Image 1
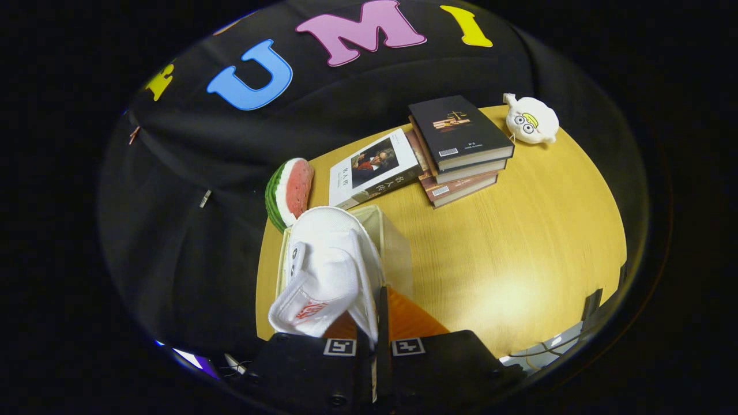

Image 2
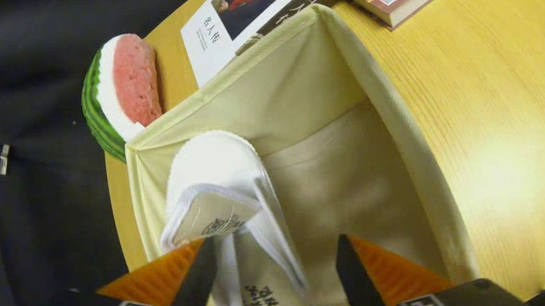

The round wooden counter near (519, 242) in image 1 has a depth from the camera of 28.7 cm.
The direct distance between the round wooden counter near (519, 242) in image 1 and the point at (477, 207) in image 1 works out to 12.7 cm.
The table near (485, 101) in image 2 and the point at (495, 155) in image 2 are 6.7 cm apart.
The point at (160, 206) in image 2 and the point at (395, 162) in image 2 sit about 22.3 cm from each other.
